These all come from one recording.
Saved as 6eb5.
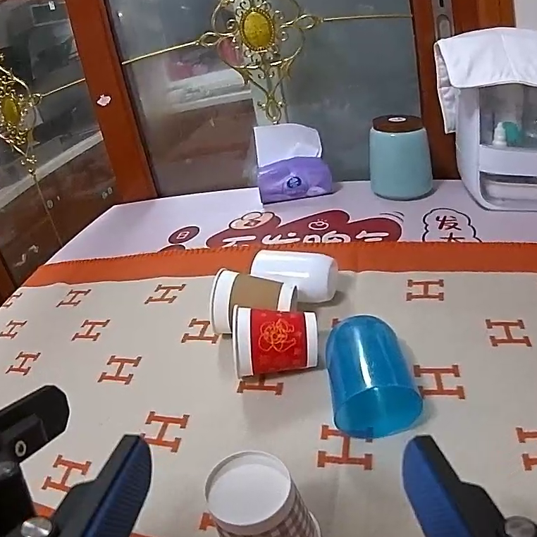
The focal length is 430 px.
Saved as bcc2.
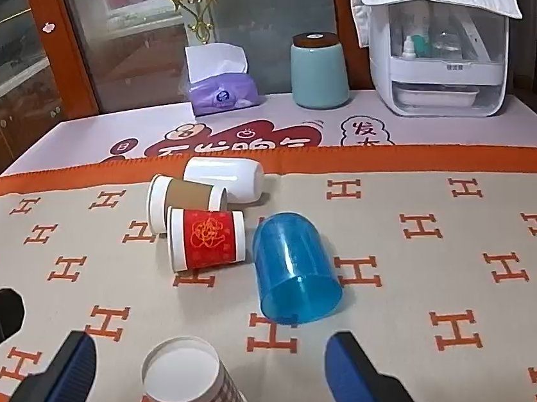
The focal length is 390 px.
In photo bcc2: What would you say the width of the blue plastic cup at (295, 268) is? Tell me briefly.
Maybe 6.9 centimetres.

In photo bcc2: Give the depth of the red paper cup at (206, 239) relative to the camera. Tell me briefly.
Looks like 39.5 centimetres.

